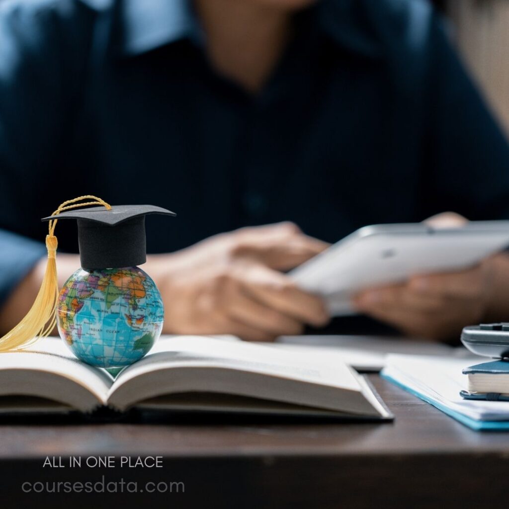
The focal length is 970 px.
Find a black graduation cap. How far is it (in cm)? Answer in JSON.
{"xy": [111, 234], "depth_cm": 59.6}
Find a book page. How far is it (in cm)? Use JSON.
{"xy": [238, 375], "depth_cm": 56.8}
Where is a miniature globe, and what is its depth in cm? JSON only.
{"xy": [109, 315], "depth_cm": 59.5}
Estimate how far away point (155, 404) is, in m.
0.57
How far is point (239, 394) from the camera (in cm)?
57.0
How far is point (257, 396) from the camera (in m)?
0.57
